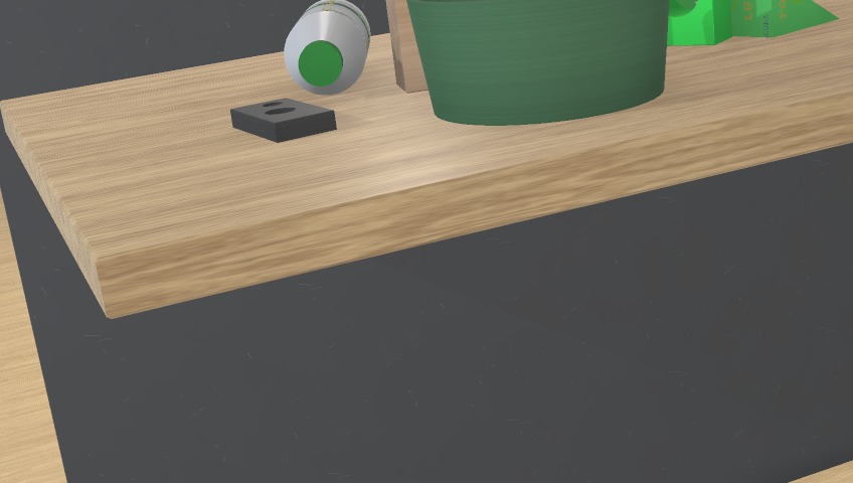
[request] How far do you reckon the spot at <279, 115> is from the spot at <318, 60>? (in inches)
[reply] About 3.3 inches.
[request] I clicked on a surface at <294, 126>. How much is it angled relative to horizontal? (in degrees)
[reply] About 90 deg.
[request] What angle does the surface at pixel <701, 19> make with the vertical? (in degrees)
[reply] About 0 deg.
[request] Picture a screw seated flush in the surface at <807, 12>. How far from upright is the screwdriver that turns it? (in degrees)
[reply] About 90 deg.
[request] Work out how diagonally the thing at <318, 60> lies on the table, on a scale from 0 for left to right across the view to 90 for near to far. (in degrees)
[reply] About 89 deg.
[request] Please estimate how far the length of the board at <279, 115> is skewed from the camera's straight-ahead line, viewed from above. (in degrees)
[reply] About 27 deg.
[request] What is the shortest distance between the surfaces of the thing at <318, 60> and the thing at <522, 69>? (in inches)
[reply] About 2.8 inches.
